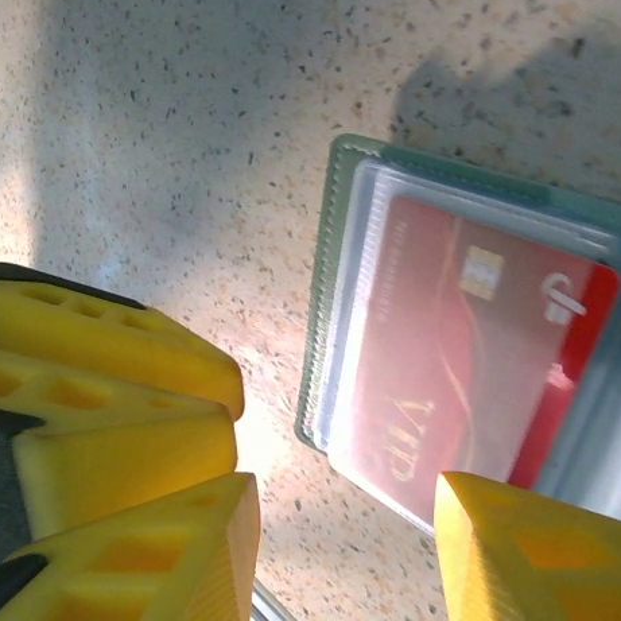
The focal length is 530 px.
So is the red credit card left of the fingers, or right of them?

right

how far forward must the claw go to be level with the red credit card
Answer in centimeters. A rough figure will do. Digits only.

4

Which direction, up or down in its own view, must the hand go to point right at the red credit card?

up

